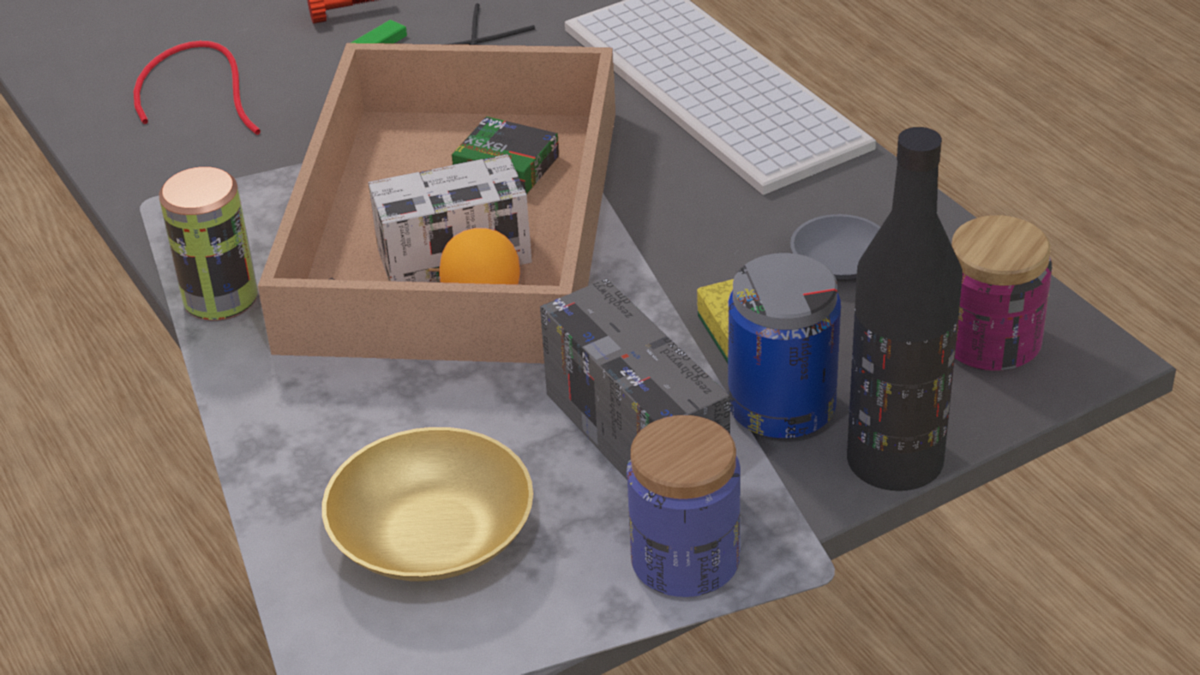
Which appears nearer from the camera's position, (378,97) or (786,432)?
(786,432)

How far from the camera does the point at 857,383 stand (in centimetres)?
147.2

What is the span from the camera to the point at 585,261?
1.691m

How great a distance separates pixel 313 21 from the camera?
2075 mm

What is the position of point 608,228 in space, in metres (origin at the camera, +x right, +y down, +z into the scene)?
(0.007, -0.099, 1.784)

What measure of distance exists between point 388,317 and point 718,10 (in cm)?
232.7

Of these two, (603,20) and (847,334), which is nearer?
(847,334)

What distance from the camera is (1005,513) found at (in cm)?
274.9

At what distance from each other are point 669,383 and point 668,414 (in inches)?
1.36

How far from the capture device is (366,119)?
193.3 cm

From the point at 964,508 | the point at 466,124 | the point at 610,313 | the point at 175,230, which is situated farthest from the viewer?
the point at 964,508

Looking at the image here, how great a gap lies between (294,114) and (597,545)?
2.230ft

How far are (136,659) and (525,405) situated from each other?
3.957 feet

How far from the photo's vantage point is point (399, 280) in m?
1.714

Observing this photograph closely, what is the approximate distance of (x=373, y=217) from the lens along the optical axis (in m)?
1.743

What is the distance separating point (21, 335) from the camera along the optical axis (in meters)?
3.144

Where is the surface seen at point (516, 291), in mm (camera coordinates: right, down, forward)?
(-68, -37, 1598)
